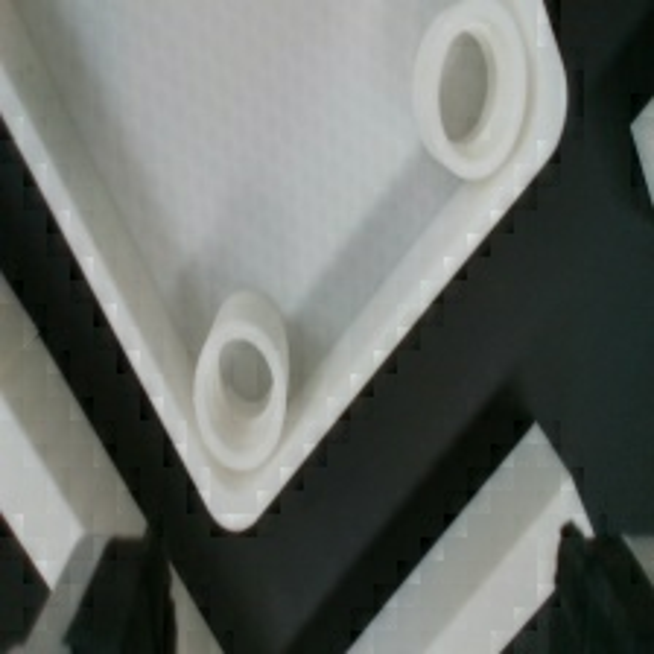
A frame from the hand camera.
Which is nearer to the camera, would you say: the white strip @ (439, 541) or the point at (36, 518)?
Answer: point at (36, 518)
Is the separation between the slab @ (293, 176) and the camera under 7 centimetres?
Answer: No
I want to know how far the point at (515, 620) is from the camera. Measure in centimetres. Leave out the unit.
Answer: 19.0
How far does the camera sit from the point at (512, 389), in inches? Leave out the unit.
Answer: 7.9
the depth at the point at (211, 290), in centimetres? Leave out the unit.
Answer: 18.8
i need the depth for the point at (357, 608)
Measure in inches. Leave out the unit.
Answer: 8.5
